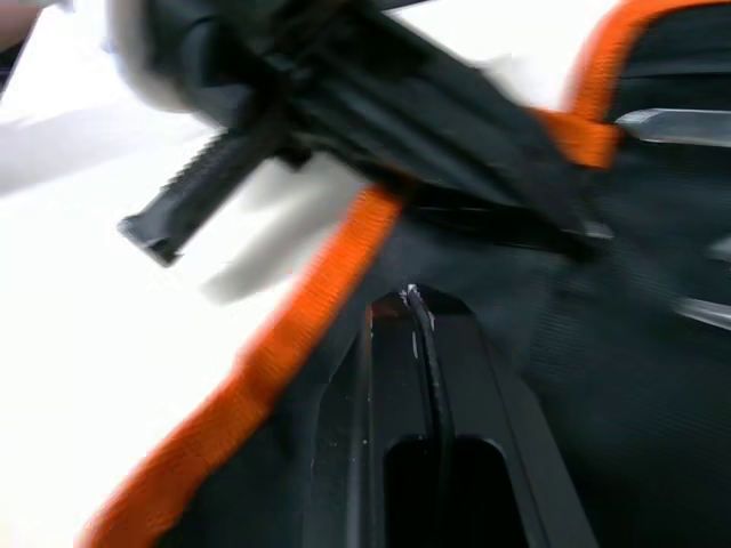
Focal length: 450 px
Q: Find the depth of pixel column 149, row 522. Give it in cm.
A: 8.5
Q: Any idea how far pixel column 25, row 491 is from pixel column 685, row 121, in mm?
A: 174
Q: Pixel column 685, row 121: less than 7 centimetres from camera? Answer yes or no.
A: No.
